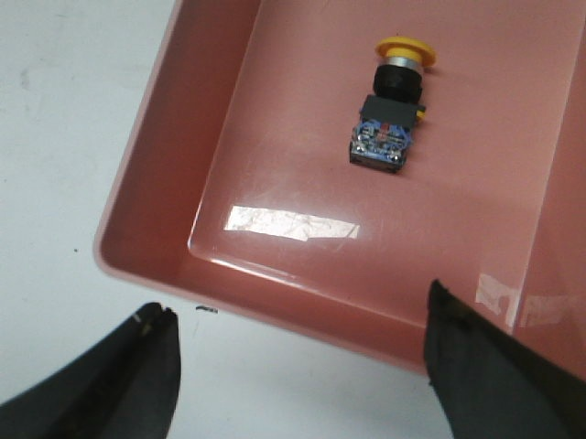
> Looking at this photo, what's the depth of pixel (191, 208)? Use cm.
around 30.6 cm
> What is the depth value of pixel (32, 207)? Use cm.
around 33.3 cm
> depth check: pixel (312, 119) vs pixel (532, 317), which is farther
pixel (312, 119)
> What's the distance to pixel (248, 339) from the camera position? Use cm.
around 30.8 cm
> distance from camera to pixel (335, 244)? Use cm.
around 30.5 cm
